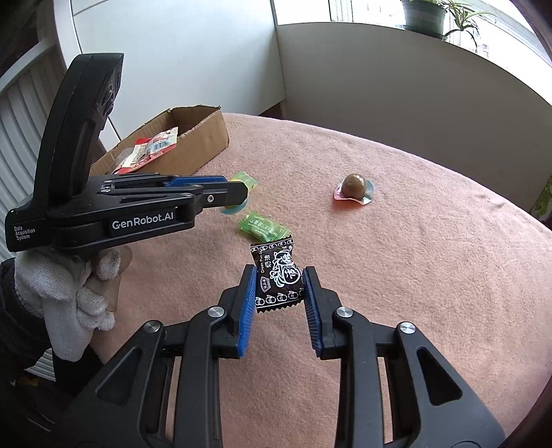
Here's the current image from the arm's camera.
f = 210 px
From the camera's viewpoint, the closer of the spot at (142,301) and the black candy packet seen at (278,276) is the black candy packet seen at (278,276).
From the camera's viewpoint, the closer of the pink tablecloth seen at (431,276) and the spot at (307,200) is the pink tablecloth seen at (431,276).
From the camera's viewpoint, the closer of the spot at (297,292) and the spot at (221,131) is the spot at (297,292).
